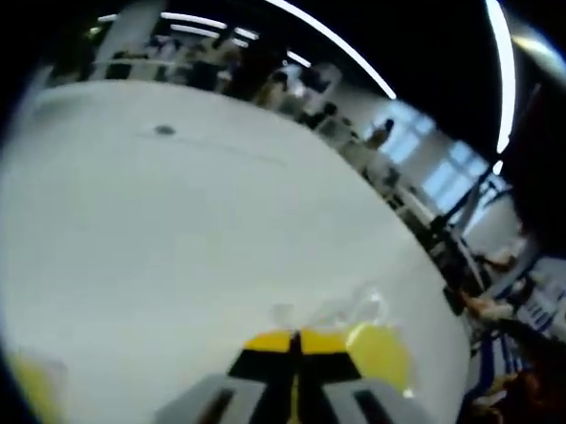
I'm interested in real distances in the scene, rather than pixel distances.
Going straight from the point at (181, 187) to the point at (251, 205) covers 8.4 centimetres.
From the point at (400, 360) to the point at (456, 158) it is 439.8 centimetres.
Between the point at (400, 360) and the point at (456, 158), the nearer to the camera turns out to be the point at (400, 360).
Seen from the camera, the point at (225, 160) lies at a depth of 28.6 centimetres.
In camera coordinates, the point at (398, 116) has a depth of 371.7 centimetres.
Between the point at (198, 257) and the point at (251, 205), the one lying at greater depth is the point at (251, 205).
distance from the point at (225, 160) to the point at (198, 257) is roughly 18.1 centimetres
